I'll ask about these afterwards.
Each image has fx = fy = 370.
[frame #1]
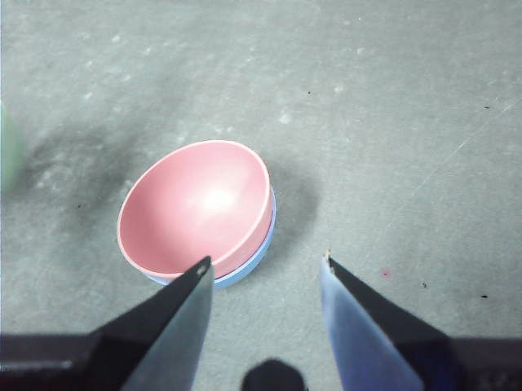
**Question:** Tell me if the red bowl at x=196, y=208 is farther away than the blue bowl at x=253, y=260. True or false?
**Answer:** true

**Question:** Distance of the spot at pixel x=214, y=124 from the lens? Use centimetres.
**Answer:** approx. 50.8 centimeters

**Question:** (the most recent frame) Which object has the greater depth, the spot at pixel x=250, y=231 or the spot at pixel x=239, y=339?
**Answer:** the spot at pixel x=239, y=339

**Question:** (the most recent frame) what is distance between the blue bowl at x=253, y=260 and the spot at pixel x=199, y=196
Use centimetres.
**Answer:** approx. 12.6 centimeters

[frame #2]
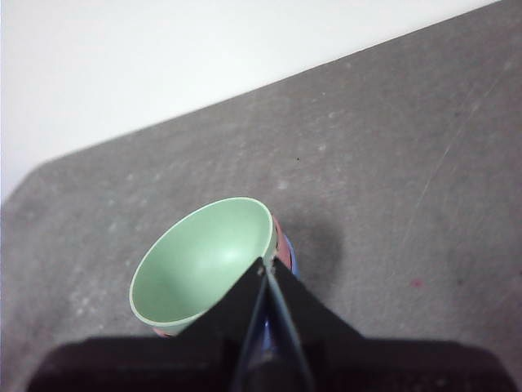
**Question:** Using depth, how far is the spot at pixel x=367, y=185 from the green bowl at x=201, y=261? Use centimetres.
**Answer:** approx. 23.0 centimeters

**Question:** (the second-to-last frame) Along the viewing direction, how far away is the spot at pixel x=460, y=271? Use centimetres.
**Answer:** approx. 35.9 centimeters

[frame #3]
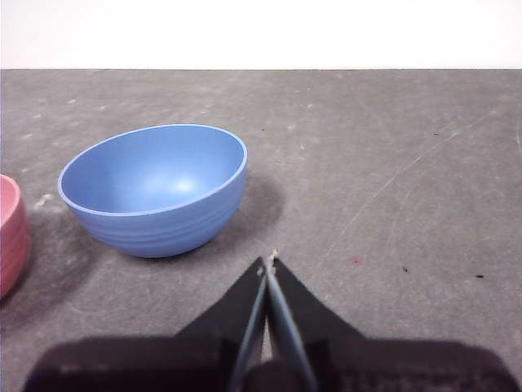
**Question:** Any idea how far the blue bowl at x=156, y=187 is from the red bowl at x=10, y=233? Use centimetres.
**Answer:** approx. 13.8 centimeters

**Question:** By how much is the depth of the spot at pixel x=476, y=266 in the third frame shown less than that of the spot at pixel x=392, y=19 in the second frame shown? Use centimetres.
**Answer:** 41.4 centimeters

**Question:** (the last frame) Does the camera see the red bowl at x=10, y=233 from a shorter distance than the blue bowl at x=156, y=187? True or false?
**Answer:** true

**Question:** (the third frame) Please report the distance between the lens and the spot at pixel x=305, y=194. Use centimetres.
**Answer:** approx. 37.8 centimeters

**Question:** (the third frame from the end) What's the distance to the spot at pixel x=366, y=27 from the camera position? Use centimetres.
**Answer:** approx. 57.6 centimeters

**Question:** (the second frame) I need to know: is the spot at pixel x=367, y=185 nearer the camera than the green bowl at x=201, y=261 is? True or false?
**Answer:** false

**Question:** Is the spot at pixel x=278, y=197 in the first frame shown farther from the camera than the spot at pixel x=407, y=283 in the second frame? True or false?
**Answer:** true

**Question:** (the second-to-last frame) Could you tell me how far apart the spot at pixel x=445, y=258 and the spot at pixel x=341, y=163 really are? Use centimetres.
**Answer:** approx. 20.3 centimeters

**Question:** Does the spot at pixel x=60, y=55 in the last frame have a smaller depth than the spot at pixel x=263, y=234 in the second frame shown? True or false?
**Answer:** false

